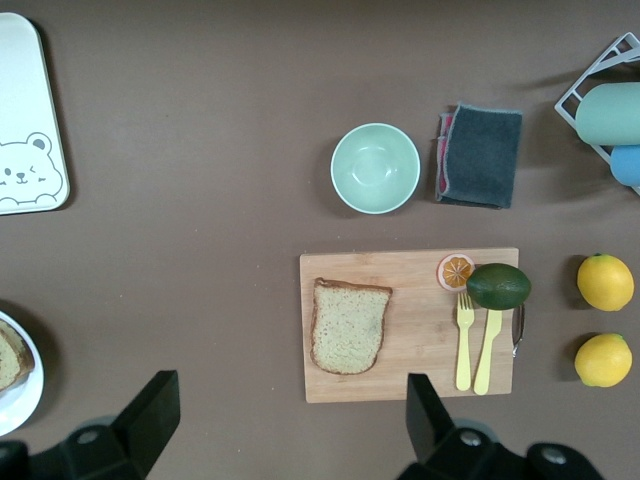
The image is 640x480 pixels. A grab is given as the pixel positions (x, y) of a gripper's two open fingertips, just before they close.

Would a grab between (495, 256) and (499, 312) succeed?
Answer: Yes

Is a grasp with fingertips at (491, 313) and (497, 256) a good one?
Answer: Yes

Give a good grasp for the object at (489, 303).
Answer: [[494, 256], [496, 312]]

